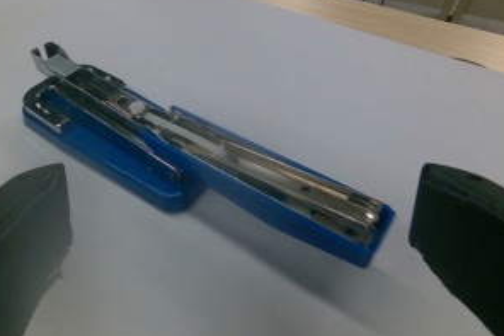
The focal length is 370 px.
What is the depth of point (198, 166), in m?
0.165
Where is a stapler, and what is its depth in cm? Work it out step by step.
Position in the image: (186, 154)
Opposite edges: (174, 212), (217, 125)
Apparent span = √((217 - 174)² + (212 - 125)²) = 97 px
Actual span ≈ 4.7 cm
Distance from the camera = focal length × actual span / apparent span = 370 × 4.7 / 97 = 17.9 cm
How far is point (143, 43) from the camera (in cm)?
29.7
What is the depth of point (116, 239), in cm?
17.3
